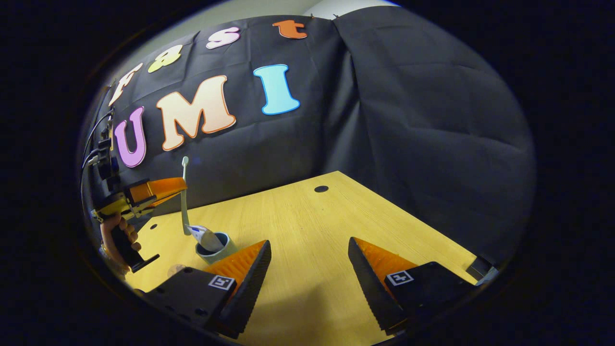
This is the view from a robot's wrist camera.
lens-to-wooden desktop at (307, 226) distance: 367 mm
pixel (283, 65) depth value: 571 mm
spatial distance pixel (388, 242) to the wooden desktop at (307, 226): 198 mm
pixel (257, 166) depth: 656 mm
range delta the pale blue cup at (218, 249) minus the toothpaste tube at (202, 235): 29 mm
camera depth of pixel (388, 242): 255 mm
